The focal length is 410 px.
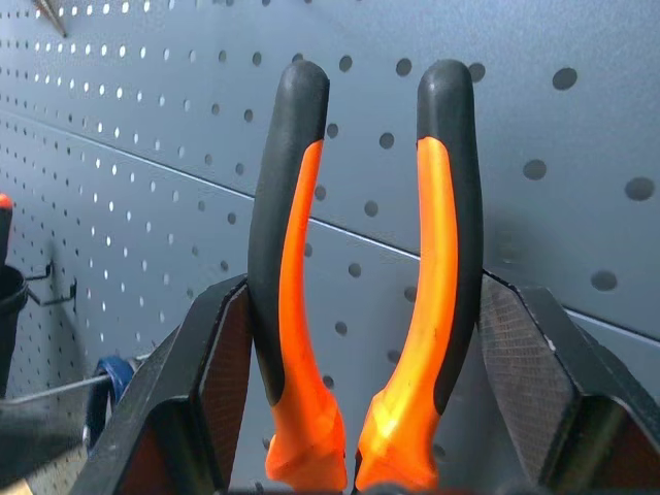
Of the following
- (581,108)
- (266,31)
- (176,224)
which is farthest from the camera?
(176,224)

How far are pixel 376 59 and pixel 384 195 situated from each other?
47 mm

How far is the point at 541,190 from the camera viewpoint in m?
0.112

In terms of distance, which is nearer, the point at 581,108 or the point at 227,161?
the point at 581,108

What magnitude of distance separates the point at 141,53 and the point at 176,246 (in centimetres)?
11.2

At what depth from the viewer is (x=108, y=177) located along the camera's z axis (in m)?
0.254

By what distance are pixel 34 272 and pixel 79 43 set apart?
195 mm

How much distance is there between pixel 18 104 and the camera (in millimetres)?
337

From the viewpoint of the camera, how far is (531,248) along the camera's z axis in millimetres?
115

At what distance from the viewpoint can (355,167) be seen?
5.82 inches

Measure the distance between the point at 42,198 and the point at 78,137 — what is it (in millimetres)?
82

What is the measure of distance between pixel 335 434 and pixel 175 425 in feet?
0.129

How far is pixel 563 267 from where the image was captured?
0.111m

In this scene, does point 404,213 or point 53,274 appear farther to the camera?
point 53,274

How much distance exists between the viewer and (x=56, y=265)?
1.043 ft

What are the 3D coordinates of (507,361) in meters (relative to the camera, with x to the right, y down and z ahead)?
(0.036, 0.022, 0.079)

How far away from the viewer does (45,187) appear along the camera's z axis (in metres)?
0.316

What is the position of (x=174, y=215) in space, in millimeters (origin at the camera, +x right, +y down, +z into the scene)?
(-80, -19, 216)

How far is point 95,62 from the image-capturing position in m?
0.255

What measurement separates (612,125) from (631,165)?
11 millimetres

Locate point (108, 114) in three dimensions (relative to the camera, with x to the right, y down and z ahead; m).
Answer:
(-0.134, -0.084, 0.249)

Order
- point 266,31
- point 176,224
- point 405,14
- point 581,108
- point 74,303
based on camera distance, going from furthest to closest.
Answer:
1. point 74,303
2. point 176,224
3. point 266,31
4. point 405,14
5. point 581,108

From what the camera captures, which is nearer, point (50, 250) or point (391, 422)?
point (391, 422)
